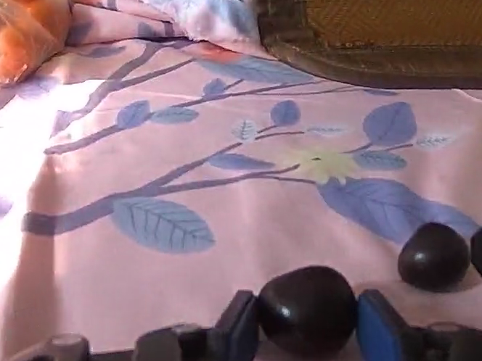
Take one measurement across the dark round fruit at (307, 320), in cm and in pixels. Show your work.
True size: about 2.5 cm
Edges: (307, 267), (307, 357)
Size in pixels = 357 - 267 = 90 px
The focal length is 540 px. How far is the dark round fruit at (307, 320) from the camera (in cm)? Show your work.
Depth = focal length * true size / size in pixels = 540 * 2.5 / 90 = 15.0 cm
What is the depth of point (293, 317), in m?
0.140
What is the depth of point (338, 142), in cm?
26.1
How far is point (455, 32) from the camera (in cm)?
38.0
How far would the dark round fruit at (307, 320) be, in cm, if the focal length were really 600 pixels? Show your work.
Depth = focal length * true size / size in pixels = 600 * 2.5 / 90 = 16.7 cm
